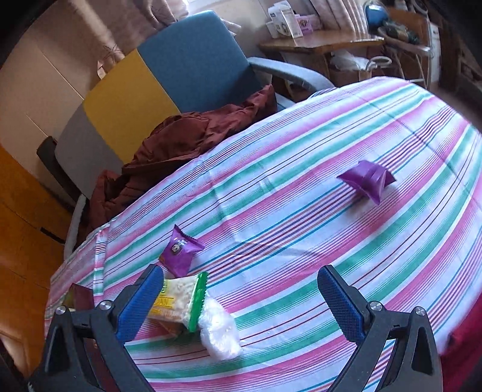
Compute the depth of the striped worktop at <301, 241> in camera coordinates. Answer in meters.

0.187 meters from the camera.

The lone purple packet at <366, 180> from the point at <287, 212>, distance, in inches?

That's roughly 3.9 inches.

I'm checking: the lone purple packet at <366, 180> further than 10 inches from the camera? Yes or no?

No

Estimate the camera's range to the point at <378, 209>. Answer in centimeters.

Roughly 16.2 centimeters from the viewpoint.

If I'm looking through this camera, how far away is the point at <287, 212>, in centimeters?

That's 21.0 centimeters.

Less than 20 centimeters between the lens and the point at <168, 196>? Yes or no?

No

